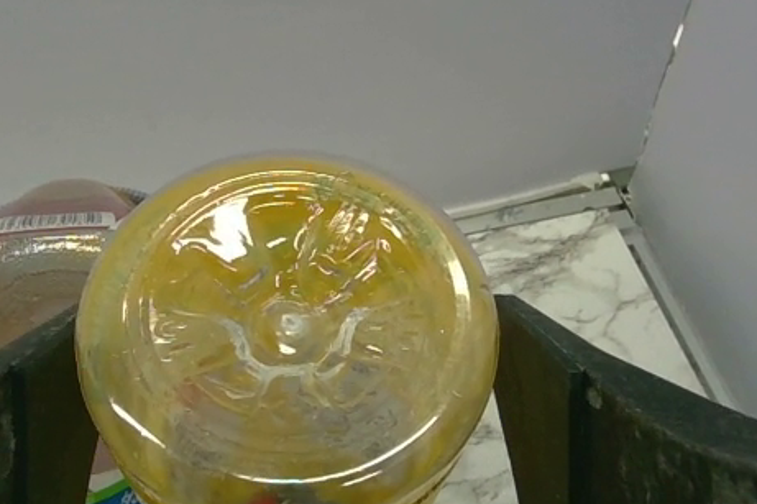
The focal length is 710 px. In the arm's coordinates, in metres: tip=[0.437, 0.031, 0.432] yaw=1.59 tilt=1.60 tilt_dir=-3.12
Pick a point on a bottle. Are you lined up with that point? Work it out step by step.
Bottle: at (288, 352)
Going straight down, the gripper lands at: (297, 309)
Error right in the image ≈ 0.003 m
Error up in the image ≈ -0.025 m
Image right, in the arm's axes = (cos(yaw), sin(yaw)) = (cos(1.59), sin(1.59)) = (-0.019, 1.000)
Image up, in the arm's axes = (-sin(yaw), cos(yaw)) = (-1.000, -0.019)
Move = error right × image right + error up × image up = 0.003 × (-0.019, 1.000) + (-0.025) × (-1.000, -0.019) = (0.025, 0.003) m
Target = tip + move = (0.437, 0.031) + (0.025, 0.003) = (0.462, 0.034) m
Distance to move = √(0.025² + 0.003²) = 0.025 m
Lined up (within 0.02 m)? 0.025 ≥ 0.02, so no
